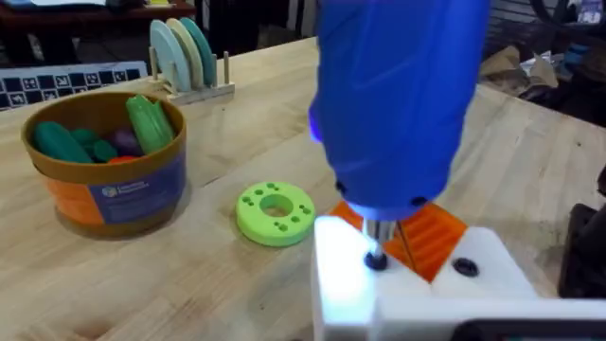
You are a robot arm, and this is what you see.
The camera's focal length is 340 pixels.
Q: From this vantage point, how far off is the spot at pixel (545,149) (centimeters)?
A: 63.1 centimeters
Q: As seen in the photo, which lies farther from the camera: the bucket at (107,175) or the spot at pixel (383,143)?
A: The bucket at (107,175)
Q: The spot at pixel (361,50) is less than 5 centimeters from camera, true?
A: Nope
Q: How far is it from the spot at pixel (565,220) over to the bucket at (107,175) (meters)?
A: 0.556 meters
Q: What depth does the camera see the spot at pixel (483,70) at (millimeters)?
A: 1467 millimeters
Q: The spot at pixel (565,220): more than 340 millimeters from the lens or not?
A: Yep
